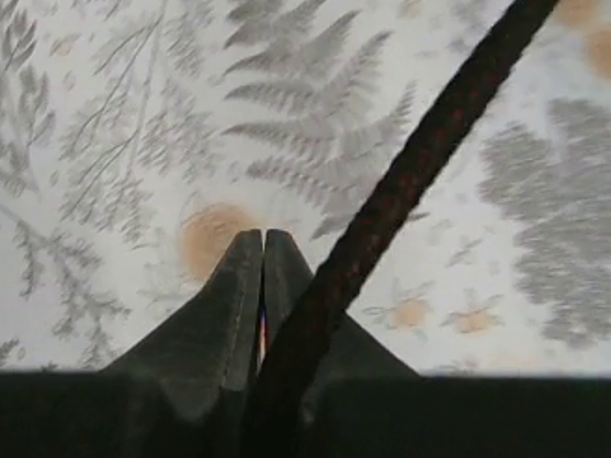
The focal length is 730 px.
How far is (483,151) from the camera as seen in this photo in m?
0.38

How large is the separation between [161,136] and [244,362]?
0.906 feet

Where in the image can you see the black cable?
(492,53)

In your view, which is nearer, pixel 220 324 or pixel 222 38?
pixel 220 324

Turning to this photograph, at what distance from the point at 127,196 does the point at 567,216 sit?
0.23m

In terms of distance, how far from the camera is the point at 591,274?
0.39 metres

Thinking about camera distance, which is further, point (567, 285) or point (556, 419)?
point (567, 285)

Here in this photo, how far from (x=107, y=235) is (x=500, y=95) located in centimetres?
21.5

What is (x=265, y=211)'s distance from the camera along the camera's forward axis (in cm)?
35.6

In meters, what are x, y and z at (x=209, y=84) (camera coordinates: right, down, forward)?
(-0.047, -0.071, 0.354)

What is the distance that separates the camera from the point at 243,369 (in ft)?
0.27

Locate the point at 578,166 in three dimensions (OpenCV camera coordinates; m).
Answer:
(0.145, -0.034, 0.395)

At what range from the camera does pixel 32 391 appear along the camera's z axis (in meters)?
0.03

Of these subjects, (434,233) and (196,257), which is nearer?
(196,257)

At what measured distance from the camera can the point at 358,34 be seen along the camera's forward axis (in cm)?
37.2

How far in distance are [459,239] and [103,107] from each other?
189 mm

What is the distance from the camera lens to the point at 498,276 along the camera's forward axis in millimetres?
381

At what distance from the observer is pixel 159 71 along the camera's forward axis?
349mm
